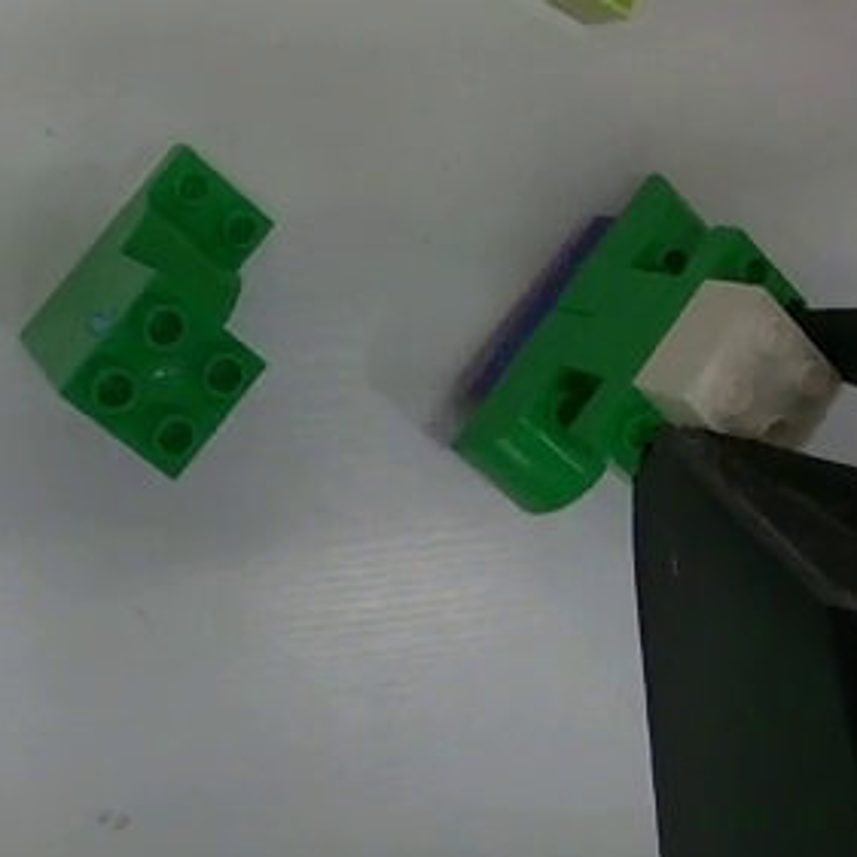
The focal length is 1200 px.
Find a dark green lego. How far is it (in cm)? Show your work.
Position in the image: (556, 416)
Edges: (485, 475), (731, 229)
Size in the image = sqrt((731 - 485)**2 + (475 - 229)**2) = 348 px
True size ~ 9.1 cm
Distance from the camera = focal length * true size / size in the image = 1200 * 9.1 / 348 = 31.4 cm
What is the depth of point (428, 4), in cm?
32.1
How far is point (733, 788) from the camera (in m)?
0.103
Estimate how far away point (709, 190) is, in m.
0.362
